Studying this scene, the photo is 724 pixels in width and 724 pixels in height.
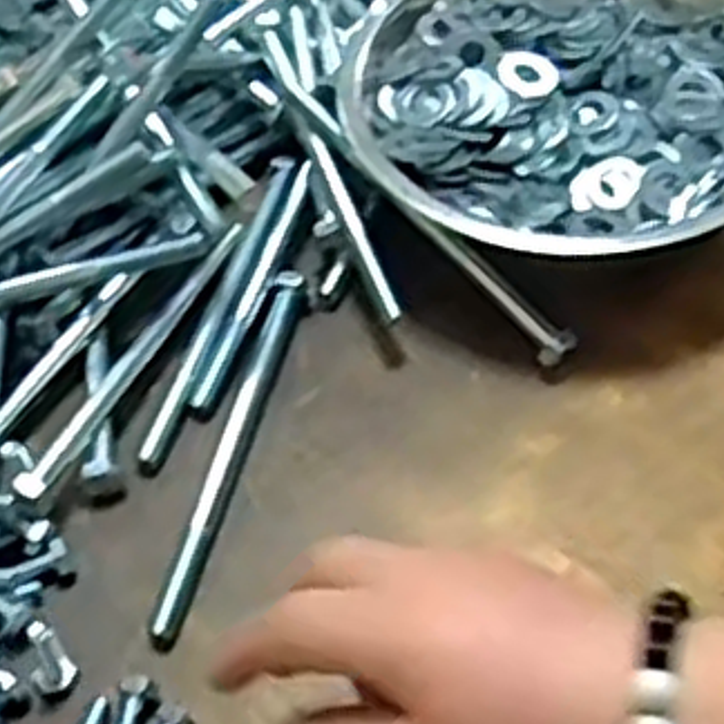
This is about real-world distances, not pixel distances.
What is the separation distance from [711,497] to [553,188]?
140mm

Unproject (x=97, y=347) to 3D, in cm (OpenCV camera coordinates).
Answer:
(-10.3, -0.6, 53.3)

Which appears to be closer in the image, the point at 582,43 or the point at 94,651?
the point at 94,651

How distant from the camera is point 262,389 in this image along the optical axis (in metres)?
0.521

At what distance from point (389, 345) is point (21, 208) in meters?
0.153

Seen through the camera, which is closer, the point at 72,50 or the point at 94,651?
the point at 94,651

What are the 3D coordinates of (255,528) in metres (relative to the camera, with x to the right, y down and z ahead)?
(-0.037, 0.058, 0.486)

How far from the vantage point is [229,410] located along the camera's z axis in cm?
51.4

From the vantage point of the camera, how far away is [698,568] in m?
0.464

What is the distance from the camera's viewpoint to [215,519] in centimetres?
47.8

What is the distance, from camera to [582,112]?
0.560 meters

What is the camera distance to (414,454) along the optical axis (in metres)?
0.499

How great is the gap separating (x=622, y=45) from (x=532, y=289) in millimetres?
118

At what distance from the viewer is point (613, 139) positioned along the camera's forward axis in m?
0.549

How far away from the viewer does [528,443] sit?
0.498 metres

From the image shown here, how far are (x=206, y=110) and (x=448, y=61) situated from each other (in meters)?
0.111

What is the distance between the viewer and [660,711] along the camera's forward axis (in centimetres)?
33.2

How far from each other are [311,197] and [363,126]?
3.9 cm

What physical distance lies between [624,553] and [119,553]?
0.175 meters

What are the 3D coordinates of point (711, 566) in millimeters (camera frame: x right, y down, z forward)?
(117, 68, 464)
